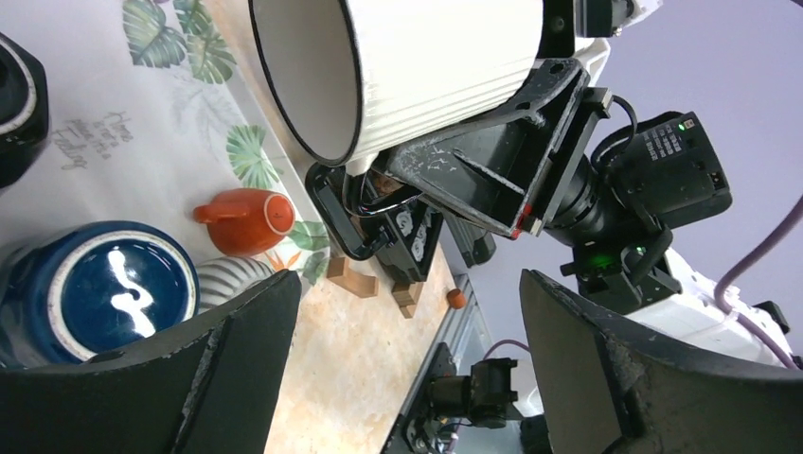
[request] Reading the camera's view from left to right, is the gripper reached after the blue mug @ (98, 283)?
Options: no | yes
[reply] yes
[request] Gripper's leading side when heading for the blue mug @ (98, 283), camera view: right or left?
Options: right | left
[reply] left
